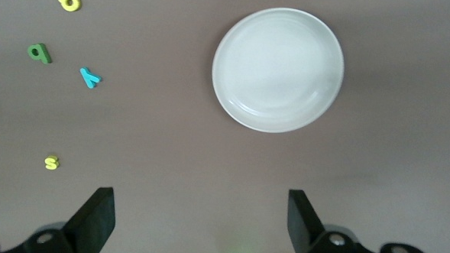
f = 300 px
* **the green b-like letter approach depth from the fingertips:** 313 millimeters.
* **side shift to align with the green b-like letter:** Left by 280 millimeters.
